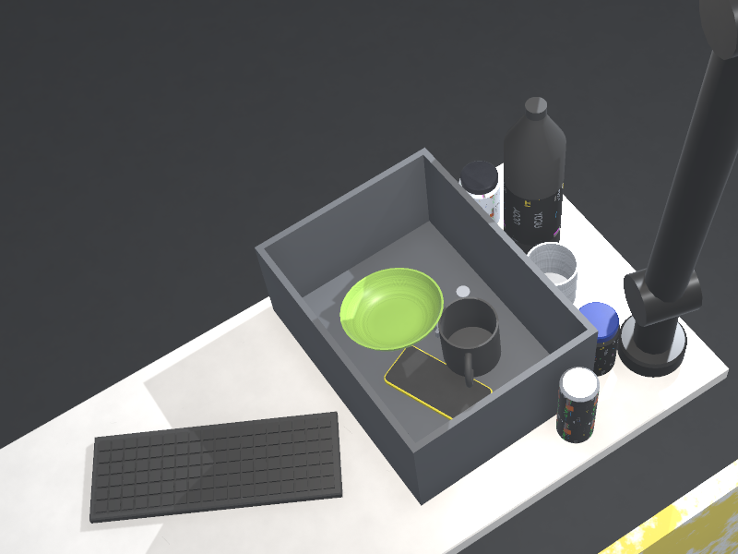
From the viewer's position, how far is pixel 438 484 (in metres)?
1.63

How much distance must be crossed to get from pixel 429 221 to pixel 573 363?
409 millimetres

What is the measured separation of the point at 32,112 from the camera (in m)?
3.33

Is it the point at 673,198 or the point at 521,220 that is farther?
the point at 521,220

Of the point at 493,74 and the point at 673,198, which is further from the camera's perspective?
the point at 493,74

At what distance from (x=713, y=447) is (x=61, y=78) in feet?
6.70

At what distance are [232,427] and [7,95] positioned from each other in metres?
1.98

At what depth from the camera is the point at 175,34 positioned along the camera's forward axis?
344.4cm

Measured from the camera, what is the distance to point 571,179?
3019mm

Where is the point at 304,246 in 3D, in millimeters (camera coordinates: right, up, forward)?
(-95, 44, 1764)

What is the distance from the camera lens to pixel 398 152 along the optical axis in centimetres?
312.1

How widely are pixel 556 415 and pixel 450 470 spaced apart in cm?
19.1

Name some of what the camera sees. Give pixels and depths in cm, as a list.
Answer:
- keyboard [216, 467]: 169.2 cm
- mug [470, 331]: 177.2 cm

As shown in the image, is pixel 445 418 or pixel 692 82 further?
pixel 692 82

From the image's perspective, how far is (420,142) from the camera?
313.3 centimetres

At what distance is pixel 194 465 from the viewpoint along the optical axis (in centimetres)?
170.0

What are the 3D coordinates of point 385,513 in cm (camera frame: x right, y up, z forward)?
(2.2, -32.8, 164.8)

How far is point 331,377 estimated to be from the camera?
67.84 inches
